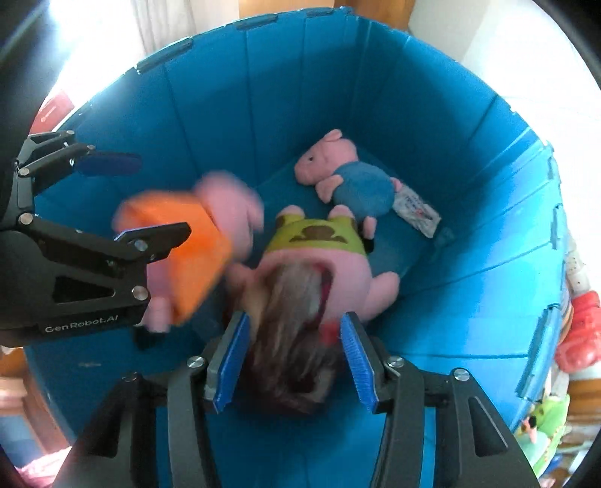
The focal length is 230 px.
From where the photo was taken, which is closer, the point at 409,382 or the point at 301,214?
the point at 409,382

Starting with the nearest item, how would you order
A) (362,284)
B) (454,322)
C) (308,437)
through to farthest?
(454,322) → (308,437) → (362,284)

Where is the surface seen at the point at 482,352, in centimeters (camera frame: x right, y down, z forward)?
(13.3, 6.8, 11.4)

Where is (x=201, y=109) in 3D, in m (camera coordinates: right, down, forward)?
(-0.111, -0.175, 0.219)

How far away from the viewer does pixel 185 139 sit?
235 mm

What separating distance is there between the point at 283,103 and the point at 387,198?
0.752 feet

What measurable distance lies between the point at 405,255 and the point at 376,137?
252mm

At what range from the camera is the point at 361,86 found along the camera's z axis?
351mm

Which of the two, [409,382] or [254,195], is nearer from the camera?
[409,382]

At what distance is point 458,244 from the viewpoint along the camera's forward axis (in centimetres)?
27.9

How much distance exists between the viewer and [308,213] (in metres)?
0.41

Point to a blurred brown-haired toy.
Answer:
[293,338]

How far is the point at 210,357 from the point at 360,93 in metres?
0.49

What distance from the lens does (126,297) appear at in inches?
3.05

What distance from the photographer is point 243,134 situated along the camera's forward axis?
0.30 metres

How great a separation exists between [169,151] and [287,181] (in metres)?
0.25

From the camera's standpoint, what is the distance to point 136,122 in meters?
0.17

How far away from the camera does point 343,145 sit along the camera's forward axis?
37.7 centimetres
